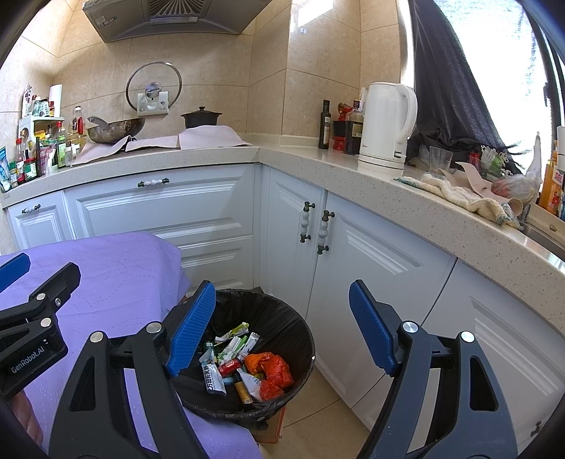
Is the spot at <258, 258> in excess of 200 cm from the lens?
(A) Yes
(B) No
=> (B)
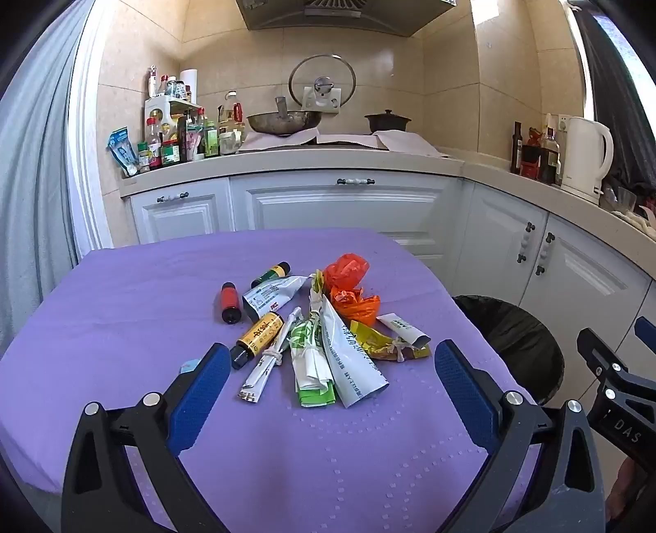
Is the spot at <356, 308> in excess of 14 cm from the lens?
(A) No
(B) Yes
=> (B)
